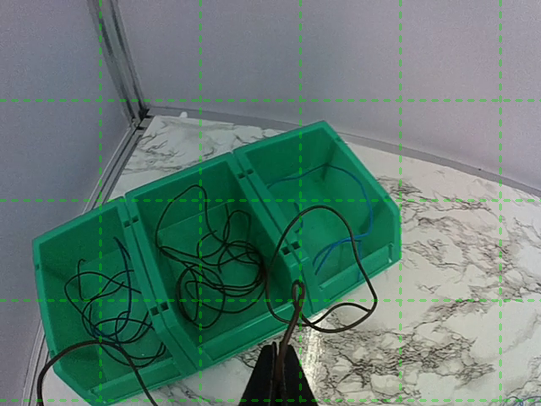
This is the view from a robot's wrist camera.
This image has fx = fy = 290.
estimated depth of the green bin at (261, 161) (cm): 32.2
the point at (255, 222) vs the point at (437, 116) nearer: point at (255, 222)
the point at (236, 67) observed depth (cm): 38.0
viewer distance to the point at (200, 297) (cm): 29.0
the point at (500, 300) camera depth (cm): 30.3
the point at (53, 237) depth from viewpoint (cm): 23.1
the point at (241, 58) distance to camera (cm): 36.6
